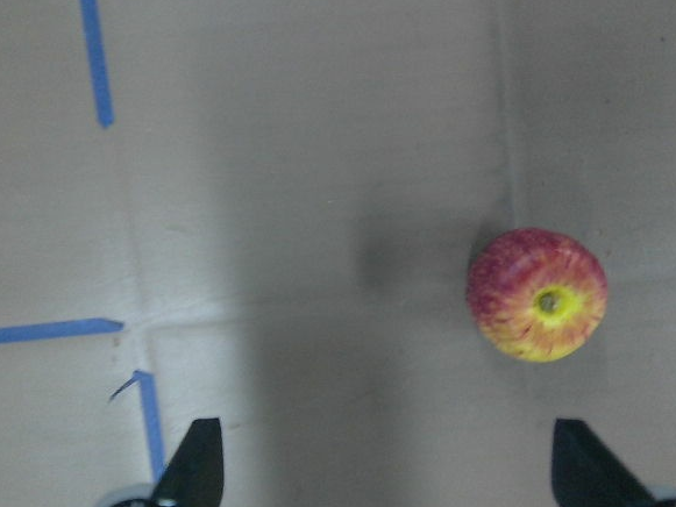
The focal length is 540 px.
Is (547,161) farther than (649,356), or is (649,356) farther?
(649,356)

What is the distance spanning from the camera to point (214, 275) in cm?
32.8

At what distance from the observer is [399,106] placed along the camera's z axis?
318mm

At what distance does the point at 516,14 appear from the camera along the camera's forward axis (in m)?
0.312

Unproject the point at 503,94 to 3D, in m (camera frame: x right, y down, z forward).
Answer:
(0.097, -0.093, 0.319)

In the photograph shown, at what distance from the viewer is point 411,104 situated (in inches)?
12.52

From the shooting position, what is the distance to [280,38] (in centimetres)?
31.1

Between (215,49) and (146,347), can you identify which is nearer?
(215,49)

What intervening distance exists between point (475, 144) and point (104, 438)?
29.1 cm

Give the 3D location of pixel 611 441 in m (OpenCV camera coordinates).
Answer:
(0.179, 0.123, 0.355)

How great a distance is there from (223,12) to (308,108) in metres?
0.071

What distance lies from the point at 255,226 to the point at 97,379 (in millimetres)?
137

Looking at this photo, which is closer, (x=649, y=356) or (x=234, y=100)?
(x=234, y=100)

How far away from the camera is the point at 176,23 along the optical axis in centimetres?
30.8

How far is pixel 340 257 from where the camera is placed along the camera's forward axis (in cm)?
32.9

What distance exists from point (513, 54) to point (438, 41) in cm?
4.5

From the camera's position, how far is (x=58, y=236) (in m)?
0.323

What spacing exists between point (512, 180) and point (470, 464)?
184 mm

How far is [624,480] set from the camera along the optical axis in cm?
10.8

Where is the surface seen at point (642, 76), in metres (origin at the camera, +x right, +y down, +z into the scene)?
(0.180, -0.105, 0.320)

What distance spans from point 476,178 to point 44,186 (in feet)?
0.837
